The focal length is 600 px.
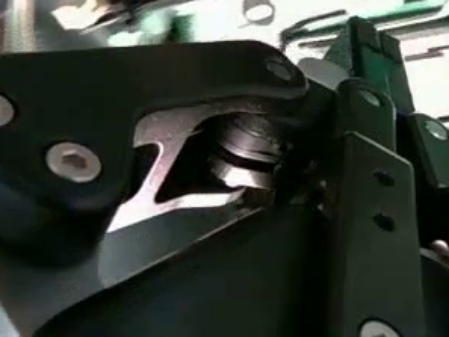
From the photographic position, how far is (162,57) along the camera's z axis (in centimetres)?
10.5

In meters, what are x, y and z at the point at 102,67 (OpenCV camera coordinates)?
(-0.019, -0.016, 0.097)

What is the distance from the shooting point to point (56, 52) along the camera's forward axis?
3.75 inches

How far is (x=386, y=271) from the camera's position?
7.6 centimetres

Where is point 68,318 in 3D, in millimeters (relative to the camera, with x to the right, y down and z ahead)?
(-16, 15, 66)

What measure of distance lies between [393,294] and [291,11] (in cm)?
11.8

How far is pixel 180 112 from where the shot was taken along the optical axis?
0.326 feet

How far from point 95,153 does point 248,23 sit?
0.356 feet

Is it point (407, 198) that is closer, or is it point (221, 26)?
point (407, 198)

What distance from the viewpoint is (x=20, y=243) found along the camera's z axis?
0.079m

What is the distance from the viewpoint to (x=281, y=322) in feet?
0.240

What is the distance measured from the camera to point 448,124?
0.198 meters

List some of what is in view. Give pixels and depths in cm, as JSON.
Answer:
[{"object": "cpu", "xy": [447, 80], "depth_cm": 18.2}]

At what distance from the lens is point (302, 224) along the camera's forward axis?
0.292 feet

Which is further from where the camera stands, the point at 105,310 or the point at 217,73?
the point at 217,73

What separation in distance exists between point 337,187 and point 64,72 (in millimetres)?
44

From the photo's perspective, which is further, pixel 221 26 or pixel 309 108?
pixel 221 26
